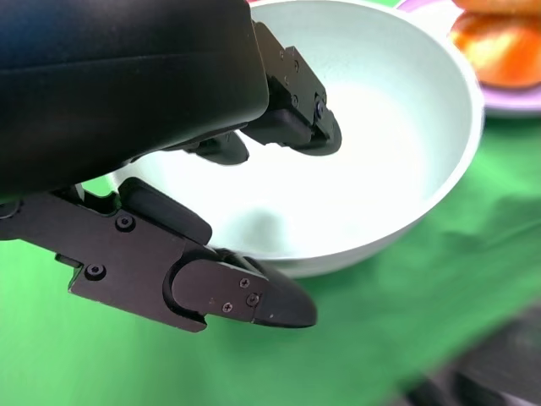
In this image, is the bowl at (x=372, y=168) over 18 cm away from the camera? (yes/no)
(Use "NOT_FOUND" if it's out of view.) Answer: yes
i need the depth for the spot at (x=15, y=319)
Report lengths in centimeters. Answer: 22.6 cm
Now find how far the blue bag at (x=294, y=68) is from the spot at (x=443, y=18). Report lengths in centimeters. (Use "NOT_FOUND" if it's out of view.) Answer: NOT_FOUND
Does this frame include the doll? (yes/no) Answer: no
